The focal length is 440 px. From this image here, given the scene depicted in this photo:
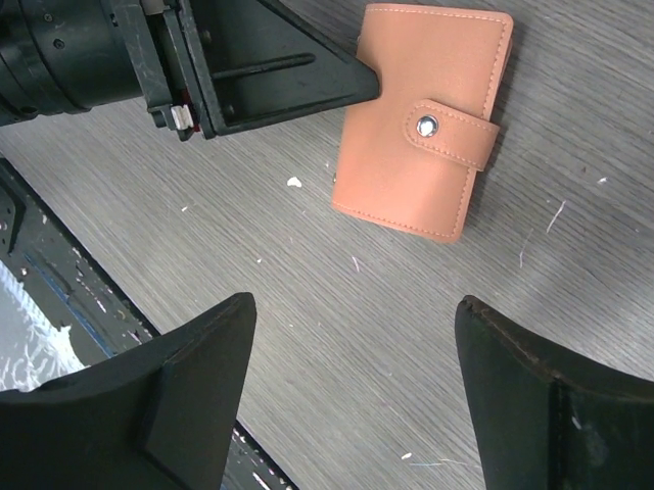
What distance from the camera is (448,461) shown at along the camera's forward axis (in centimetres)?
25.3

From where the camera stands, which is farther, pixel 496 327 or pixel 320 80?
pixel 320 80

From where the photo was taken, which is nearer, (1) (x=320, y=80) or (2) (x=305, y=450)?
(1) (x=320, y=80)

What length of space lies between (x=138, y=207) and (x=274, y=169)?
0.485ft

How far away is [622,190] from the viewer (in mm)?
183

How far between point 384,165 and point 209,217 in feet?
0.51

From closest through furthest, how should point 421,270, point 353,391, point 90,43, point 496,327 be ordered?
point 496,327, point 90,43, point 421,270, point 353,391

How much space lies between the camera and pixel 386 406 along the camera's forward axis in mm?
271

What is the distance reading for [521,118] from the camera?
0.20 metres

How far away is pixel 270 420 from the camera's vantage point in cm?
33.1

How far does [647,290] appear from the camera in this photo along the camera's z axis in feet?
0.60

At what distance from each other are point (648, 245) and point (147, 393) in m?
0.20

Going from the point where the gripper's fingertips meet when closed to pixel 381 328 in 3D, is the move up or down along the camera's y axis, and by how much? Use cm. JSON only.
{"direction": "down", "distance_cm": 3.0}

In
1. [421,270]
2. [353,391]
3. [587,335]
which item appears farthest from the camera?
[353,391]

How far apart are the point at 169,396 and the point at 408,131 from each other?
0.17 metres

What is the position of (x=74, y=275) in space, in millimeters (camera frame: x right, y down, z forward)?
(-244, 30, 445)

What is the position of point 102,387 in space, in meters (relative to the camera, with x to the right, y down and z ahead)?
(-0.036, 0.023, 0.073)

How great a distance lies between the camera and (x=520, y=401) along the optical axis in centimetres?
8.7

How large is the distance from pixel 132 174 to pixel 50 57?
7.73 inches

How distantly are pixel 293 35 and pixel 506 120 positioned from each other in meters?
0.11

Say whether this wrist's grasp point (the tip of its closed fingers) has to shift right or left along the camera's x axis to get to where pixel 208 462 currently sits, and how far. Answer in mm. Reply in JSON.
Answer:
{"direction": "left", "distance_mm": 37}

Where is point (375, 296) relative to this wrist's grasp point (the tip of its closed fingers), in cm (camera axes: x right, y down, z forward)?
(2.1, 1.1, 11.3)

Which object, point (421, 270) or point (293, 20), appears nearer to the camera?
point (293, 20)

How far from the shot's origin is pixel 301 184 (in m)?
0.28

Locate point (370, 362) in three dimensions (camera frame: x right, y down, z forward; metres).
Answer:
(0.027, 0.073, 0.272)

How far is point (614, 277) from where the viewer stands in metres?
0.19

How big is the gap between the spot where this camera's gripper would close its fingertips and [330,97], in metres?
0.11
